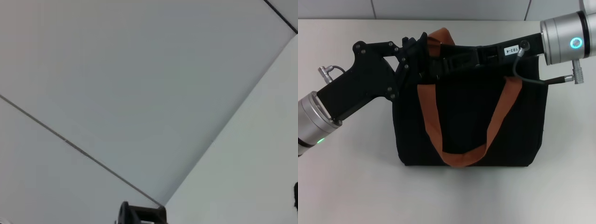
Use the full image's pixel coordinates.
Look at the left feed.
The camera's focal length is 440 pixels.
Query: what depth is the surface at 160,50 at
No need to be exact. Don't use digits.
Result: seventy-five centimetres
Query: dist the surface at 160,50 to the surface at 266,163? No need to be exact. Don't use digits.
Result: twenty-seven centimetres
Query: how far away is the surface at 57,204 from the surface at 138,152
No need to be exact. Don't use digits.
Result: sixteen centimetres
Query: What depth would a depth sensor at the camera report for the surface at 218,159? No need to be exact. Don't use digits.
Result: seventy-two centimetres
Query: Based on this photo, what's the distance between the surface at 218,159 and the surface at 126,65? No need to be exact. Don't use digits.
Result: twenty-two centimetres
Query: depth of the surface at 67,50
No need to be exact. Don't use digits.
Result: seventy-two centimetres
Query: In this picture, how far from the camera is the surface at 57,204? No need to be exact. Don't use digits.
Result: seventy-five centimetres
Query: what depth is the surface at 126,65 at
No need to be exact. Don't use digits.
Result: seventy-four centimetres
